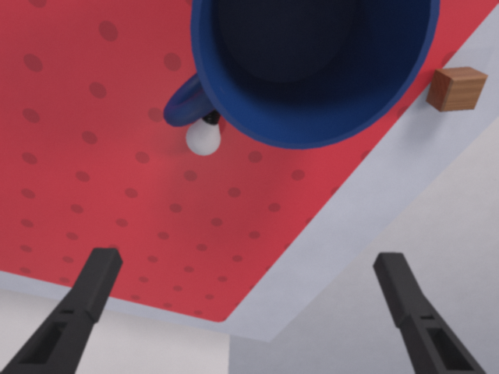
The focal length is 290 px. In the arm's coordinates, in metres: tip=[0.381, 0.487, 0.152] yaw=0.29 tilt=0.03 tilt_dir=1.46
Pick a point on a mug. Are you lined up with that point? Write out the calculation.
Mug: at (302, 65)
Where the gripper would land: (248, 119)
Offset right in the image ≈ 0.035 m
Offset up in the image ≈ 0.040 m
Image right, in the arm's axes = (cos(yaw), sin(yaw)) = (cos(0.29), sin(0.29)) = (0.958, 0.286)
Image up, in the arm's axes = (-sin(yaw), cos(yaw)) = (-0.286, 0.958)
Move = offset right · image right + offset up · image up = 0.035 · (0.958, 0.286) + 0.040 · (-0.286, 0.958) = (0.022, 0.048) m
Target = tip + move = (0.381, 0.487) + (0.022, 0.048) = (0.403, 0.535) m
Distance to move = √(0.022² + 0.048²) = 0.053 m
Lined up (within 0.02 m)? 0.053 ≥ 0.02, so no
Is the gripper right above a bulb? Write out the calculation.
Bulb: at (204, 134)
Where the gripper would land: (248, 119)
Offset right in the image ≈ -0.030 m
Offset up in the image ≈ -0.002 m
Image right, in the arm's axes = (cos(yaw), sin(yaw)) = (cos(0.29), sin(0.29)) = (0.958, 0.286)
Image up, in the arm's axes = (-sin(yaw), cos(yaw)) = (-0.286, 0.958)
Move = offset right · image right + offset up · image up = -0.030 · (0.958, 0.286) + (-0.002) · (-0.286, 0.958) = (-0.028, -0.010) m
Target = tip + move = (0.381, 0.487) + (-0.028, -0.010) = (0.353, 0.477) m
Distance to move = √((-0.028)² + (-0.010)²) = 0.030 m
Lined up (within 0.02 m)? 0.030 ≥ 0.02, so no
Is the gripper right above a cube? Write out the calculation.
Cube: at (455, 89)
Where the gripper would land: (248, 119)
Offset right in the image ≈ 0.128 m
Offset up in the image ≈ 0.032 m
Image right, in the arm's axes = (cos(yaw), sin(yaw)) = (cos(0.29), sin(0.29)) = (0.958, 0.286)
Image up, in the arm's axes = (-sin(yaw), cos(yaw)) = (-0.286, 0.958)
Move = offset right · image right + offset up · image up = 0.128 · (0.958, 0.286) + 0.032 · (-0.286, 0.958) = (0.113, 0.067) m
Target = tip + move = (0.381, 0.487) + (0.113, 0.067) = (0.494, 0.554) m
Distance to move = √(0.113² + 0.067²) = 0.131 m
Lined up (within 0.02 m)? 0.131 ≥ 0.02, so no
